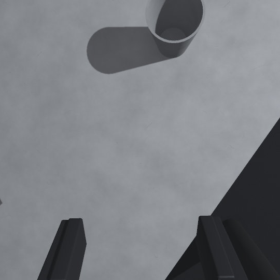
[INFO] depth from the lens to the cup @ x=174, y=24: 41.1 centimetres
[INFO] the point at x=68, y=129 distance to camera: 45.8 centimetres
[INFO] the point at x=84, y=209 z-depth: 46.4 centimetres
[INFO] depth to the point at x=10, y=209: 48.0 centimetres
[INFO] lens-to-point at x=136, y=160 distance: 44.8 centimetres
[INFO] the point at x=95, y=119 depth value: 45.1 centimetres
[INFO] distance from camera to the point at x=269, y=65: 41.5 centimetres
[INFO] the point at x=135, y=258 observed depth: 45.9 centimetres
